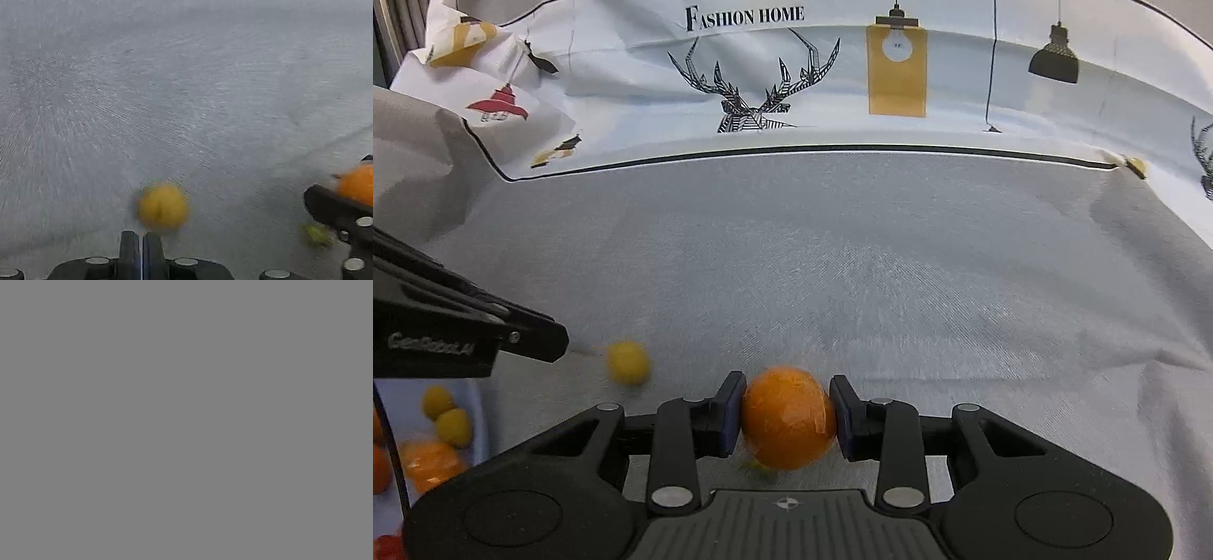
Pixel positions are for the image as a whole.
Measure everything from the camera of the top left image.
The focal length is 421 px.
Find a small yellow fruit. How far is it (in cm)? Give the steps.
Position in the image: (163, 207)
Edges: (136, 208), (189, 208)
Size in the image = 189 - 136 = 53 px
Physical size ≈ 2.9 cm
Distance from the camera = focal length × physical size / size in the image = 421 × 2.9 / 53 = 23.0 cm
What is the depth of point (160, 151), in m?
0.247
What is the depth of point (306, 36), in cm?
28.5
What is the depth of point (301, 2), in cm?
29.7
